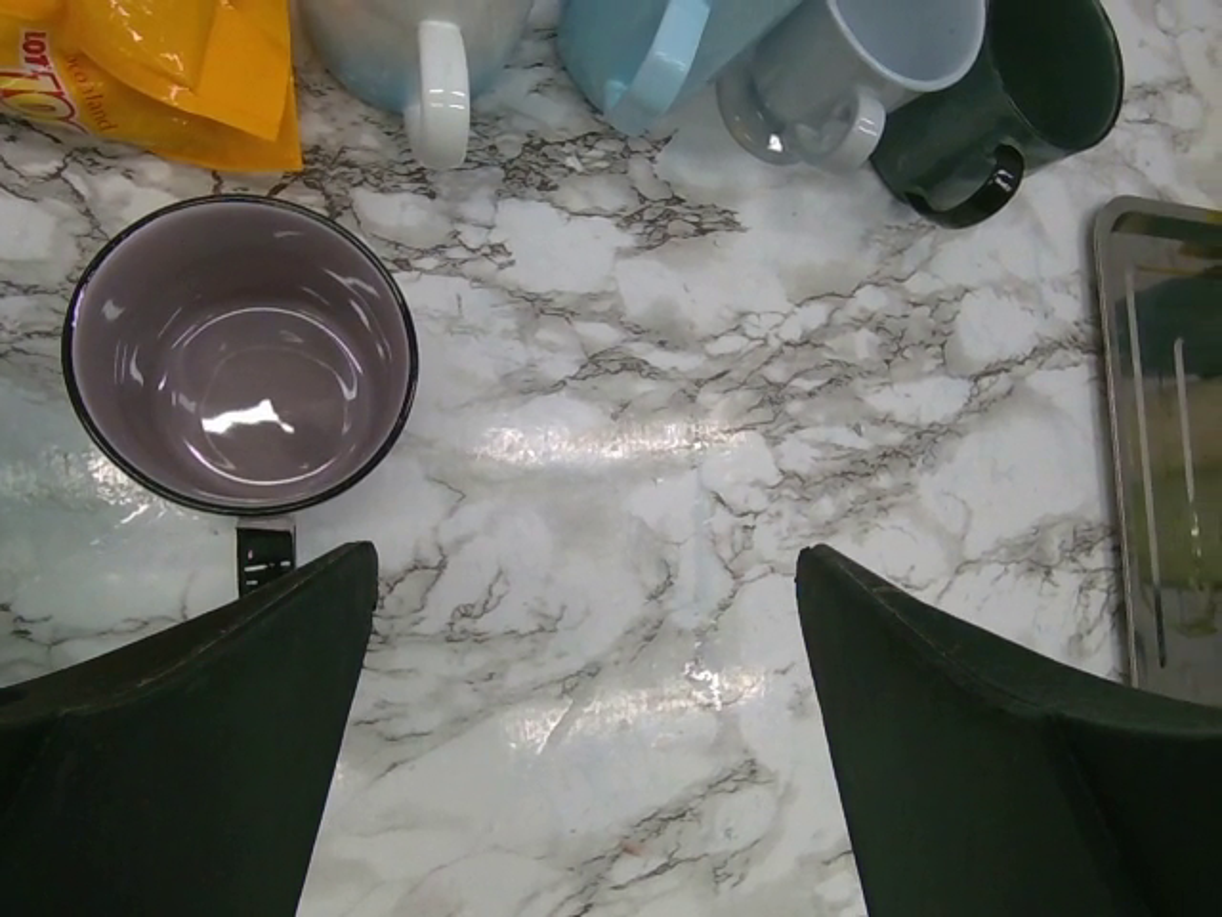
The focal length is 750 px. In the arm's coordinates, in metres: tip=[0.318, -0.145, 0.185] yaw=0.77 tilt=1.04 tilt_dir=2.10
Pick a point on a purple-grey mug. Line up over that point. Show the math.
Purple-grey mug: pixel (239, 356)
Spot straight below the gripper: (440, 559)
Offset right in the image ≈ -0.078 m
Offset up in the image ≈ 0.076 m
Image right, in the arm's axes = (cos(yaw), sin(yaw)) = (cos(0.77), sin(0.77)) = (0.718, 0.696)
Image up, in the arm's axes = (-sin(yaw), cos(yaw)) = (-0.696, 0.718)
Move = offset right · image right + offset up · image up = -0.078 · (0.718, 0.696) + 0.076 · (-0.696, 0.718) = (-0.109, 0.000) m
New position = tip + move = (0.318, -0.145) + (-0.109, 0.000) = (0.209, -0.145) m
Length of the move = √((-0.109)² + 0.000²) = 0.109 m
Lined up already (within 0.02 m)? 0.109 ≥ 0.02, so no
